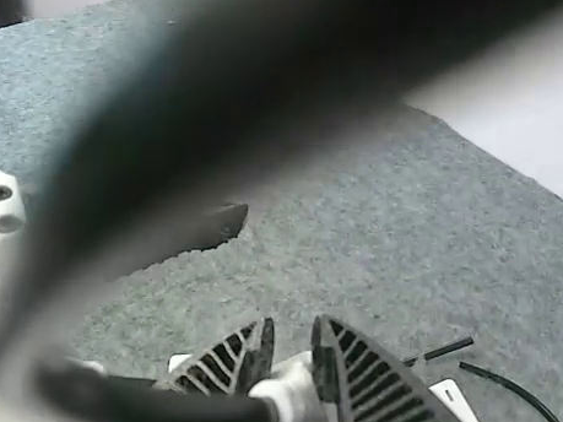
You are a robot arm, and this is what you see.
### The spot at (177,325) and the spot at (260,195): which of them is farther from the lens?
the spot at (260,195)

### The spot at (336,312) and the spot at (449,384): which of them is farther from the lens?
the spot at (336,312)

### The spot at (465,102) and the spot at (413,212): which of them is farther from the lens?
the spot at (465,102)

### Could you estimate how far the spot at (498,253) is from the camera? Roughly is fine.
41cm

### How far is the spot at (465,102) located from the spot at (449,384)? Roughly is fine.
28cm

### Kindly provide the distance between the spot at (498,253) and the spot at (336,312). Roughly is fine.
14cm

